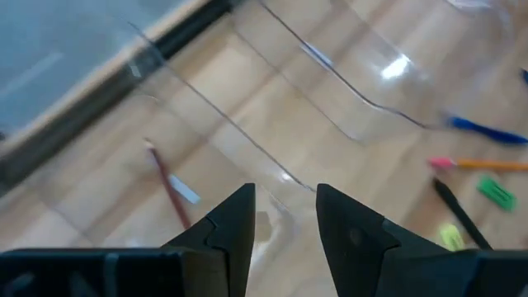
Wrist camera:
### Robot hand: nearer to the red pencil seen at 175,196 or to the orange pencil seen at 442,163? Return JSON.
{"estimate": "red pencil"}

